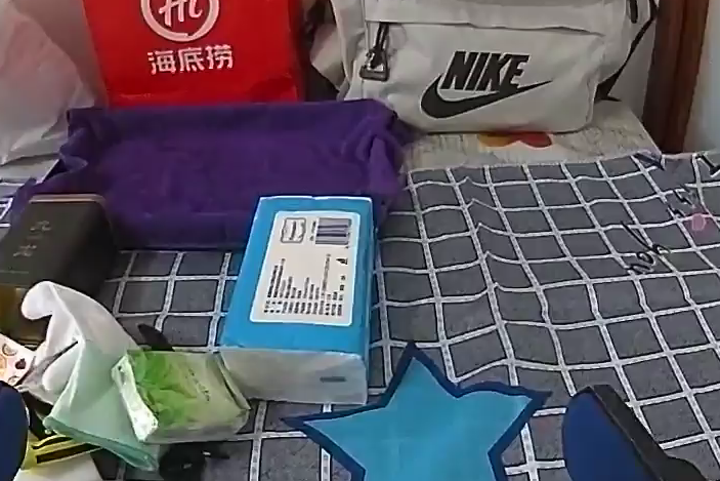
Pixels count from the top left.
[request] Ignoring how they appear in the image, which is bigger: the grey Nike pouch or the blue tissue pack?
a. the grey Nike pouch
b. the blue tissue pack
[reply] a
[request] Down or up in the picture: which way must the purple fabric tray near x=177, y=175 go to end up at the blue tissue pack?
a. down
b. up
[reply] a
[request] Someone wants to drag the purple fabric tray near x=177, y=175 to the grey Nike pouch. Do they drag it right or left in the picture?
a. right
b. left
[reply] a
[request] If the robot picked up the blue tissue pack, would it need to carry it left or right to reach the purple fabric tray near x=177, y=175?
a. right
b. left
[reply] b
[request] Which way, up or down in the image, would the grey Nike pouch have to slide to end up at the purple fabric tray near x=177, y=175?
a. down
b. up
[reply] a
[request] The blue tissue pack stays put; to reach it, must the grey Nike pouch move farther from the camera or closer to it?
a. closer
b. farther
[reply] a
[request] When the purple fabric tray near x=177, y=175 is moved over to the blue tissue pack, does it end up farther from the camera or closer to it?
a. closer
b. farther
[reply] a
